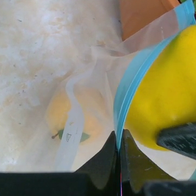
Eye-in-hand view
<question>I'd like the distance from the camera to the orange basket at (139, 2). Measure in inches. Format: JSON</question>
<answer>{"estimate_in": 11.5}</answer>
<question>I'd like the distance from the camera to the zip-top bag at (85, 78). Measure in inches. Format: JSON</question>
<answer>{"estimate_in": 13.9}</answer>
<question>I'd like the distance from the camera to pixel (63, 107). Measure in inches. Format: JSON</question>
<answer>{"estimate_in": 13.6}</answer>
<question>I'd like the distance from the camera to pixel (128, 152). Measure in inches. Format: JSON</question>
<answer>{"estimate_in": 4.0}</answer>
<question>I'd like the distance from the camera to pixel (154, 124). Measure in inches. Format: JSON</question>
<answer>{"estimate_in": 5.5}</answer>
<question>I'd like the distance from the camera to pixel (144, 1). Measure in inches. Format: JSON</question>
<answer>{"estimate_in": 10.8}</answer>
